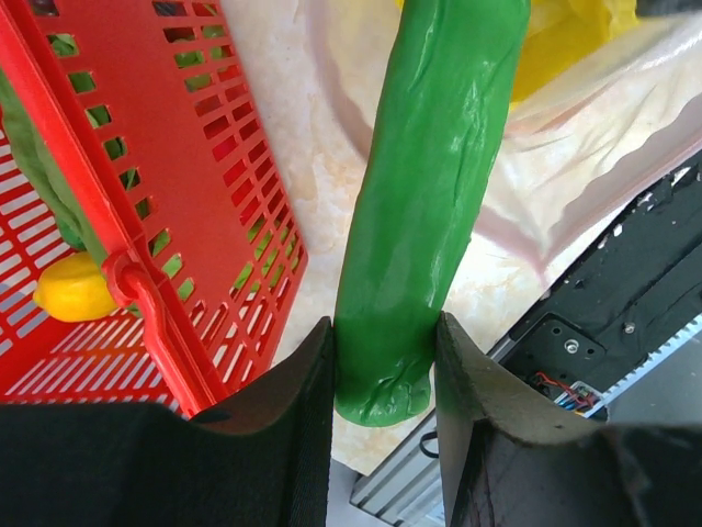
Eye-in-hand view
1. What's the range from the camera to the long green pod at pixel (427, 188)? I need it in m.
0.121
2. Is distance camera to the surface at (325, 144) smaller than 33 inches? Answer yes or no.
yes
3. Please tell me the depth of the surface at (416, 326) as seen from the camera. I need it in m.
0.129
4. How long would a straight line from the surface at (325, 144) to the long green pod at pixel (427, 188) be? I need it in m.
0.307
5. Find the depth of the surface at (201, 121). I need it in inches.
12.4
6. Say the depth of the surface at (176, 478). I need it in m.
0.038
